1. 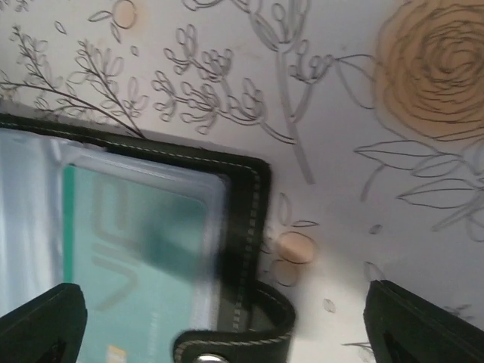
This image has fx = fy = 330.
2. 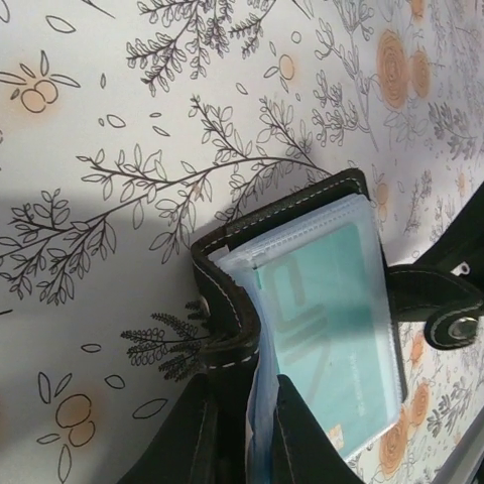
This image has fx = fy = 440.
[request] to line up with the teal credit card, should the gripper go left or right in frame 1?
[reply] left
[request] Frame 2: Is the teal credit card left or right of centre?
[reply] right
